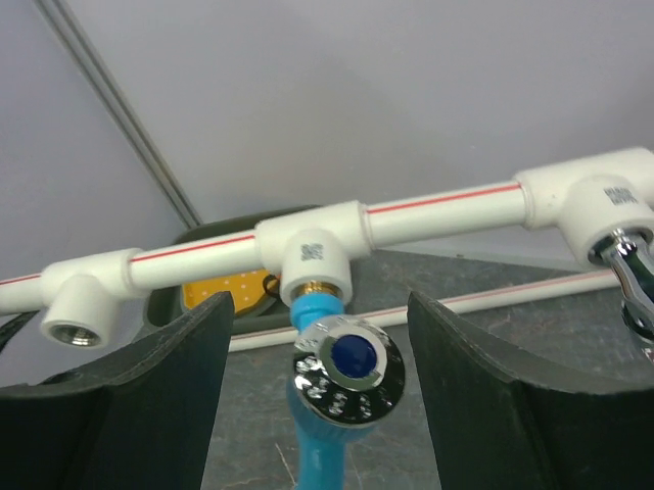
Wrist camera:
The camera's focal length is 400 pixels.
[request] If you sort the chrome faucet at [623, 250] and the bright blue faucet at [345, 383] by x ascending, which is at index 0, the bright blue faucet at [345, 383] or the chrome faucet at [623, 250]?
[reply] the bright blue faucet
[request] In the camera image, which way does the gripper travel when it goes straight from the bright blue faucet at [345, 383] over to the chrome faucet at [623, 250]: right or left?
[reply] right
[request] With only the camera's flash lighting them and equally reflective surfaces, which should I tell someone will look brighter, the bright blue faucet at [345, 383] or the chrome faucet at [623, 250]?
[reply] the bright blue faucet
